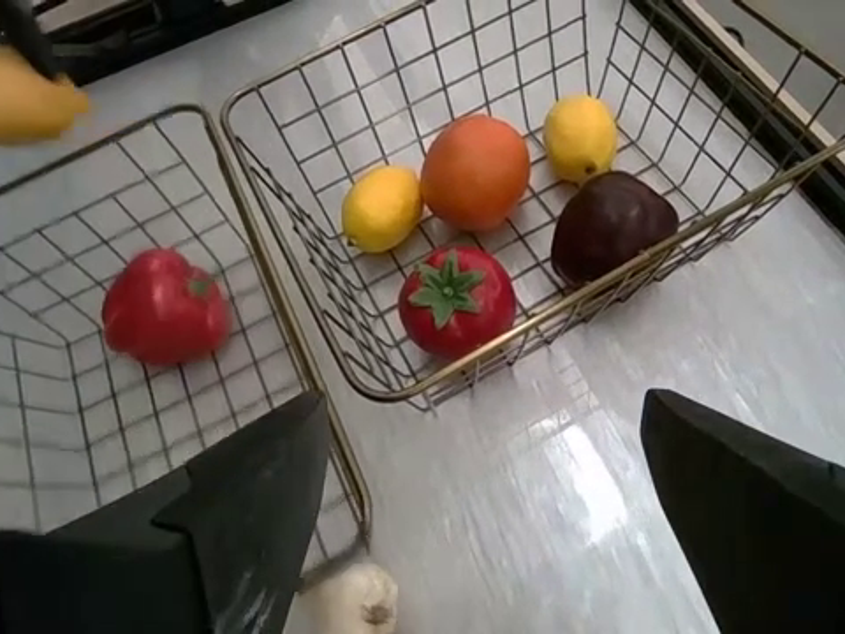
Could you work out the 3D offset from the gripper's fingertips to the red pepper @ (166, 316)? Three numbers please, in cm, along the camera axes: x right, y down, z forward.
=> [-17.8, -2.3, 24.2]
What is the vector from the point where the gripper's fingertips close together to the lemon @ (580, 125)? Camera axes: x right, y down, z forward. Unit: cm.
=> [8.8, -15.4, 28.2]
